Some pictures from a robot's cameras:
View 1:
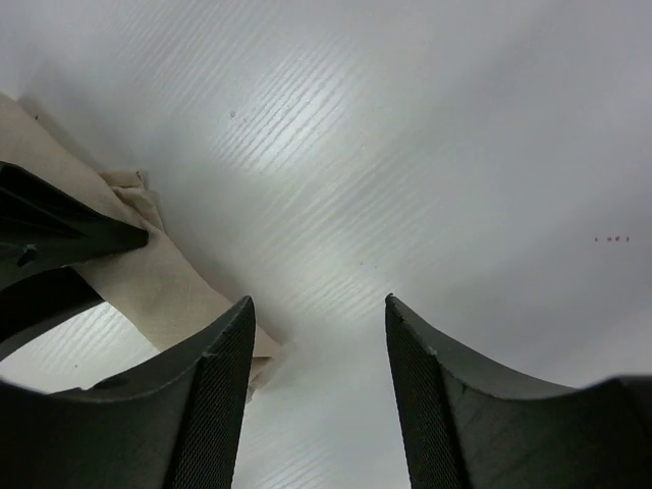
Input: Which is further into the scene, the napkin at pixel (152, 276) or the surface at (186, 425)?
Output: The napkin at pixel (152, 276)
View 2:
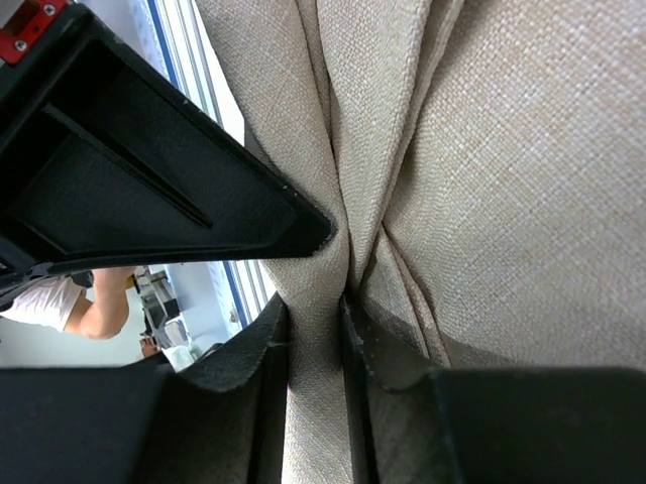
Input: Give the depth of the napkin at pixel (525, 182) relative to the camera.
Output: ~7.5 centimetres
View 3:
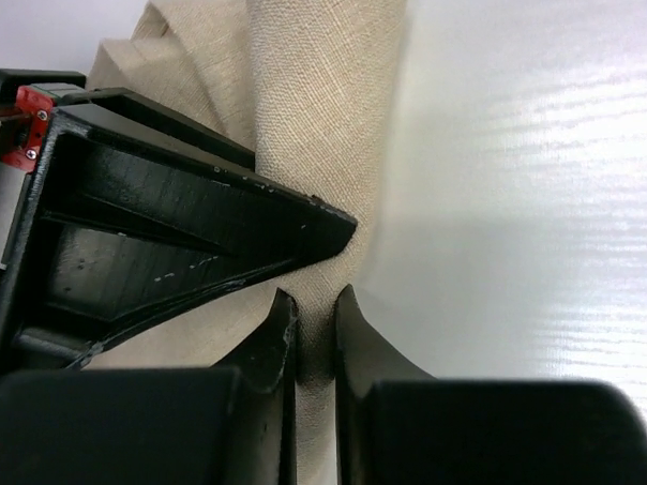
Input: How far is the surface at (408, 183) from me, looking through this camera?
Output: ~14.5 centimetres
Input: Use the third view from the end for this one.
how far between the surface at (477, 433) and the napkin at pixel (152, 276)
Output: ~21.3 centimetres
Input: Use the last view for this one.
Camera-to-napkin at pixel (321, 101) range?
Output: ~12.5 centimetres
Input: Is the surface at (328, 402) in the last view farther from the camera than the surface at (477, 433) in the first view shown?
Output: Yep
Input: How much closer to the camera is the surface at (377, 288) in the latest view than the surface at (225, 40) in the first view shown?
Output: 6.1 centimetres
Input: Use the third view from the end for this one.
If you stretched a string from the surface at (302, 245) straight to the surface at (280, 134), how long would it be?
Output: ~6.3 centimetres
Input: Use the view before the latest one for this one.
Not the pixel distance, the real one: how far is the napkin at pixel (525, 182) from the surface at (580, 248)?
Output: ~1.6 centimetres
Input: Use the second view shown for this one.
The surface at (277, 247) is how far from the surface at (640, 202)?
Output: ~8.7 centimetres
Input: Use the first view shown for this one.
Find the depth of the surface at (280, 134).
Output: ~21.5 centimetres
